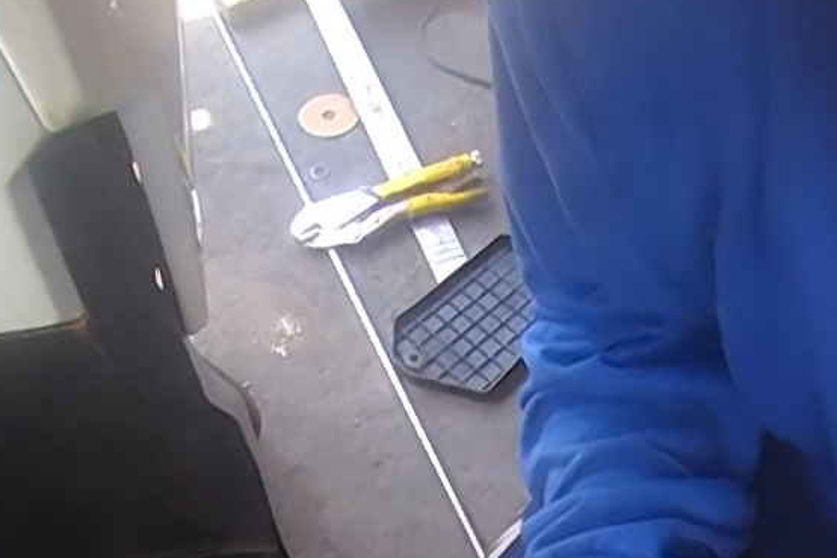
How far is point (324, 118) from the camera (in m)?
1.12
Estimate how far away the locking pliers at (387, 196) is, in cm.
100.8
